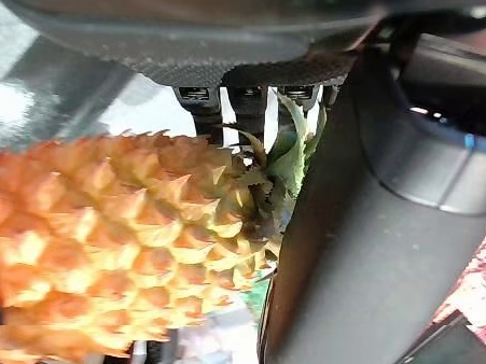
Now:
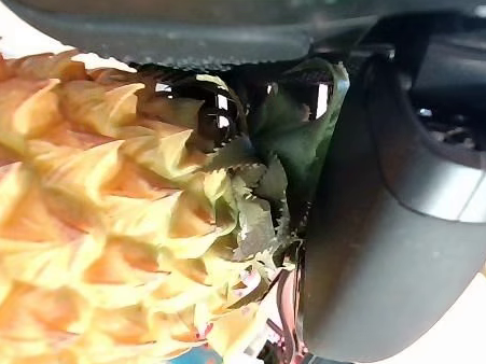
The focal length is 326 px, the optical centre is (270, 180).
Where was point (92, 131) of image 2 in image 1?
moved
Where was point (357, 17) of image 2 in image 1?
on the gripper
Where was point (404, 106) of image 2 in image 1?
on the gripper
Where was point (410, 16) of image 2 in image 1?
on the gripper
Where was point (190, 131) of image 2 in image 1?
moved
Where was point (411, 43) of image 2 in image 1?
on the gripper
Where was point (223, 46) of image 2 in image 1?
on the gripper
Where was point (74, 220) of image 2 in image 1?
moved
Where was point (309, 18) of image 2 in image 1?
on the gripper
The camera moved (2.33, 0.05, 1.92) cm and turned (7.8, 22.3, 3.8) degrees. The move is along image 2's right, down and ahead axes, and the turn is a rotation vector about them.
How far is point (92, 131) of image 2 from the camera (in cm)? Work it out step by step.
Same point in image 1: it moved, so can't triangulate
Depth ≈ 7.7 cm
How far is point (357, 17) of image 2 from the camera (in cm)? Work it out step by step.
Same point in image 1: it moves with the camera, so can't triangulate
Depth ≈ 5.0 cm
